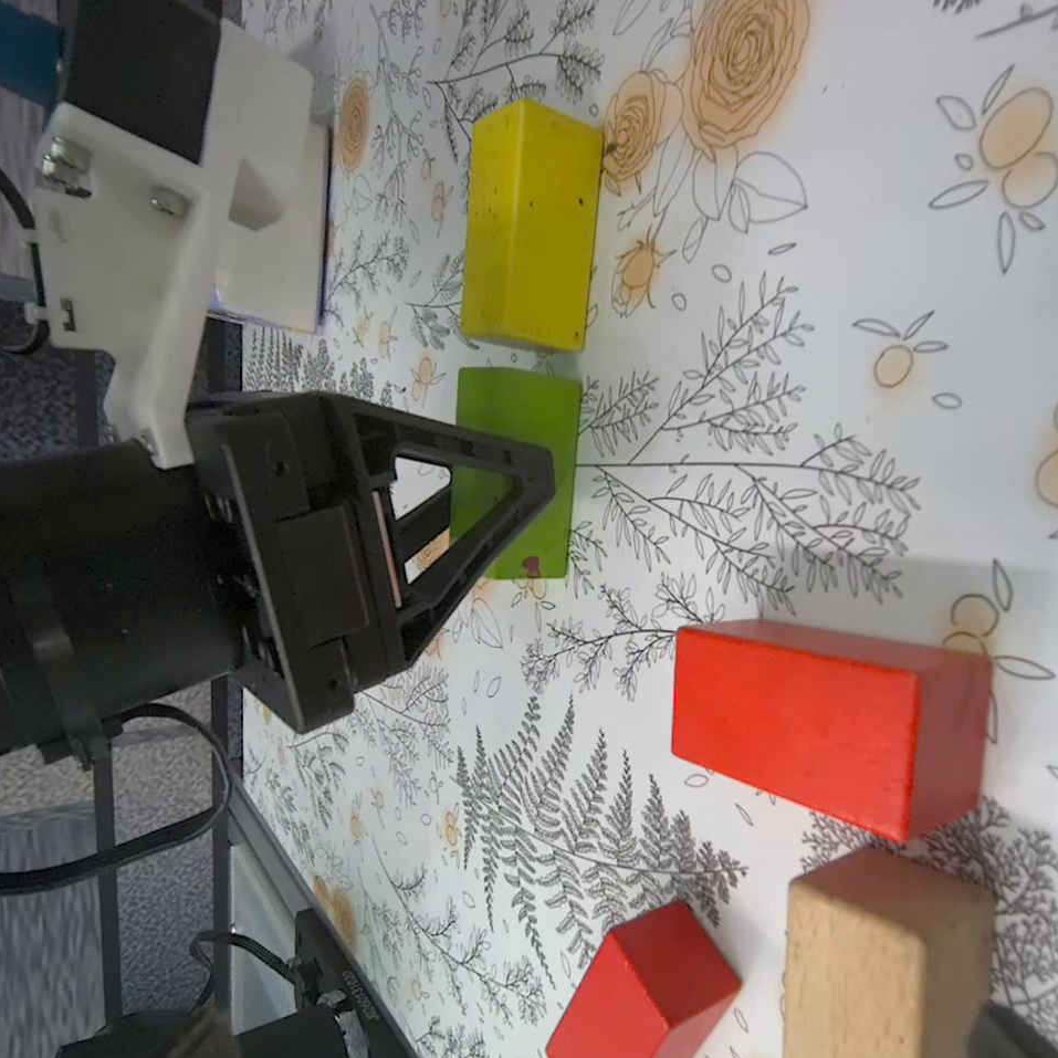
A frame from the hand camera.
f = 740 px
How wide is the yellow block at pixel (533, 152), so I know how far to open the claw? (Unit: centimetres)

3.9 centimetres.

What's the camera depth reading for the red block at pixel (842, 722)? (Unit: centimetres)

13.9 centimetres.

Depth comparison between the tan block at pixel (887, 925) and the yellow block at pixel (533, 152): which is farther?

The yellow block.

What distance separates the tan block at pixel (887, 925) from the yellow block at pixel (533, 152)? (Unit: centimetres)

20.6 centimetres.

